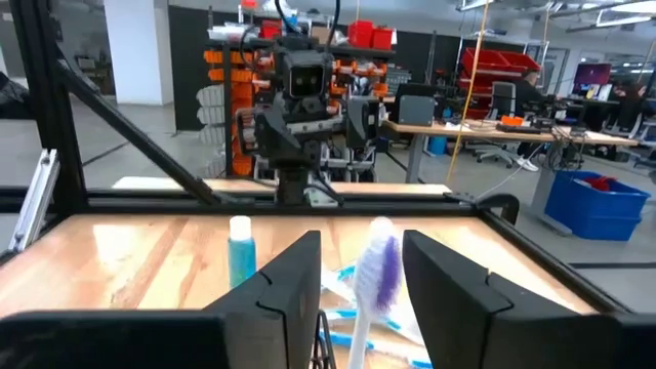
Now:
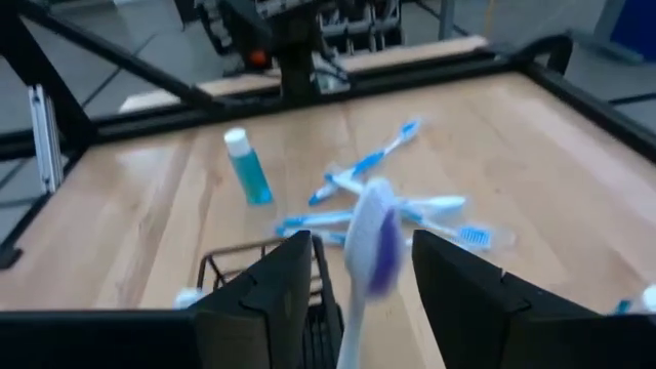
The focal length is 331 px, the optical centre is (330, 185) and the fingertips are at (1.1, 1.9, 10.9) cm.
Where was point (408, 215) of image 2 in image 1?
[388, 323]
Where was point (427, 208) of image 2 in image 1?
[406, 319]
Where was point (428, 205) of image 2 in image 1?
[407, 316]
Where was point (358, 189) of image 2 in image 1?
[343, 291]
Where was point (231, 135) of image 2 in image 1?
[237, 220]
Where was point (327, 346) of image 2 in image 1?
out of view
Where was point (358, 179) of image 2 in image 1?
[342, 282]
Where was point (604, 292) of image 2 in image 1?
out of view
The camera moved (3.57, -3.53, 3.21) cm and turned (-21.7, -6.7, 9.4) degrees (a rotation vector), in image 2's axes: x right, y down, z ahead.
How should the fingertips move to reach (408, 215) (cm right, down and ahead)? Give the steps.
In image 1: (388, 323)
Lens distortion: small
Corrected for the turn = (388, 323) rotated by (21.7, 6.7, -9.4) degrees = (434, 179)
Disparity in y = 179 − 215 = -36 px
Pixels from centre = 179 − 185 = -6 px
Depth = (focal length × move down − pixels from centre × move ahead) ÷ disparity = (331 × (-3.53) − (-6) × 3.21) ÷ (-36) = (-1168.43 − (-19.26)) ÷ (-36) = -1149.17 ÷ (-36) = 31.9 cm
Right of the camera = (x − centre x) × depth ÷ focal length = (408 − 330) × 31.9 ÷ 331 = 7.5 cm
Down from the camera = (y − centre y) × depth ÷ focal length = (215 − 185) × 31.9 ÷ 331 = 2.9 cm
Offset = (right, down, depth) − fingertips = (7.5, 2.9, 31.9) − (1.1, 1.9, 10.9) = (6.4, 1.0, 21.0) cm
Between the fingers? no
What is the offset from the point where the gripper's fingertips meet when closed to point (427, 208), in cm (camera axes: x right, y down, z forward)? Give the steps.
In image 1: (406, 319)
Lens distortion: small
Corrected for the turn = (406, 319) rotated by (21.7, 6.7, -9.4) degrees = (452, 173)
Disparity in y = 173 − 208 = -35 px
Pixels from centre = 173 − 185 = -12 px
Depth = (focal length × move down − pixels from centre × move ahead) ÷ disparity = (331 × (-3.53) − (-12) × 3.21) ÷ (-35) = (-1168.43 − (-38.52)) ÷ (-35) = -1129.91 ÷ (-35) = 32.3 cm
Right of the camera = (x − centre x) × depth ÷ focal length = (427 − 330) × 32.3 ÷ 331 = 9.5 cm
Down from the camera = (y − centre y) × depth ÷ focal length = (208 − 185) × 32.3 ÷ 331 = 2.2 cm
Offset = (right, down, depth) − fingertips = (9.5, 2.2, 32.3) − (1.1, 1.9, 10.9) = (8.4, 0.3, 21.4) cm
Between the fingers? no
